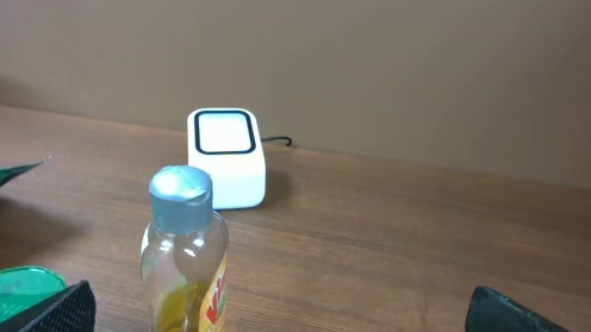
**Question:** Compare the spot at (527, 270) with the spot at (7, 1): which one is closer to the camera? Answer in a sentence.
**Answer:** The spot at (527, 270) is nearer.

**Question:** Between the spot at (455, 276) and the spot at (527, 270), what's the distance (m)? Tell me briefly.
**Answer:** Straight line: 0.083m.

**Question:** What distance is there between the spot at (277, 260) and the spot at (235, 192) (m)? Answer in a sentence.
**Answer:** That's roughly 0.104m.

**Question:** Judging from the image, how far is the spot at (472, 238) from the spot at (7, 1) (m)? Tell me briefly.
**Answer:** Roughly 0.801m.

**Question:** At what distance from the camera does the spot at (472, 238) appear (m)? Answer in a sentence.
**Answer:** It's 0.451m away.

